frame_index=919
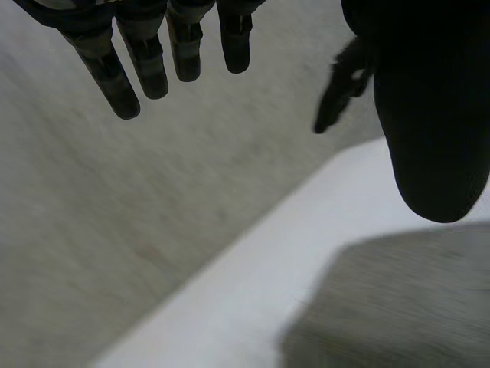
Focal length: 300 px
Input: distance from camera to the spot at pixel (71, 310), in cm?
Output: 55.6cm.
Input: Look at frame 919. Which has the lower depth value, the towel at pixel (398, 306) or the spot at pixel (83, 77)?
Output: the towel at pixel (398, 306)
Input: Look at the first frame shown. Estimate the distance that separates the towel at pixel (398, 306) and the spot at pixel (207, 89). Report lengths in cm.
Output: Straight line: 63.5cm.
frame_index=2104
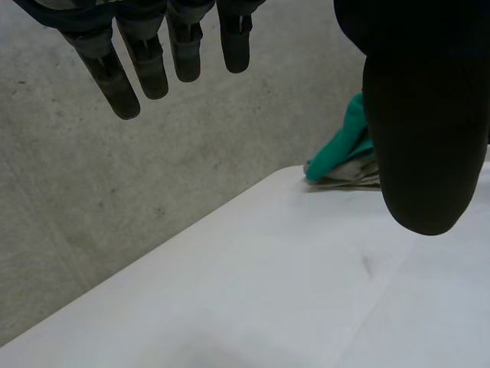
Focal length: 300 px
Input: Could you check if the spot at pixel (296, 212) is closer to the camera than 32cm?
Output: no
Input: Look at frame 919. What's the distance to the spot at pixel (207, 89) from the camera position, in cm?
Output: It's roughly 74.6cm from the lens.
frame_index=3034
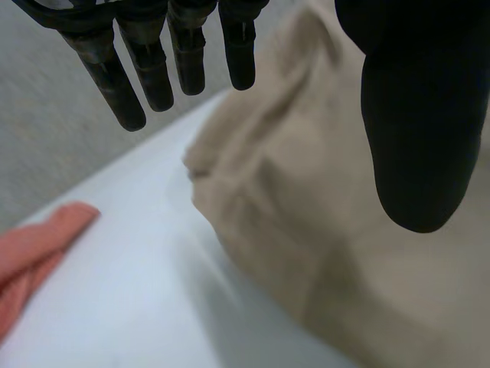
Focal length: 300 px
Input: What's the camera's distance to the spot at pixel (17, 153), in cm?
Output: 62.7cm from the camera.
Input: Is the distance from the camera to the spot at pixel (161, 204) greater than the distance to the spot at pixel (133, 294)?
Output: yes
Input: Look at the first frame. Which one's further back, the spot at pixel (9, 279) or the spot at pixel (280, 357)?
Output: The spot at pixel (9, 279) is more distant.
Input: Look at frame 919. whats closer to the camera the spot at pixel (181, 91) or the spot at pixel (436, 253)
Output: The closer one is the spot at pixel (436, 253).
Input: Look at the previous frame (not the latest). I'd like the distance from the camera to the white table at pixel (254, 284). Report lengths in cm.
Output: Its depth is about 42.2cm.
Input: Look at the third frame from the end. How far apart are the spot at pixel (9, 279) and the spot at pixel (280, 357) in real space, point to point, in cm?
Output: It's about 50.1cm.
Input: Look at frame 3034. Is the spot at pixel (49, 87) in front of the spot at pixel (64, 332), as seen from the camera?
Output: no
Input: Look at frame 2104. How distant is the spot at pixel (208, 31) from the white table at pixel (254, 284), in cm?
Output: Roughly 71.3cm in a straight line.
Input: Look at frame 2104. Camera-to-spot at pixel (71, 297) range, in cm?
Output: I'd say 61.0cm.
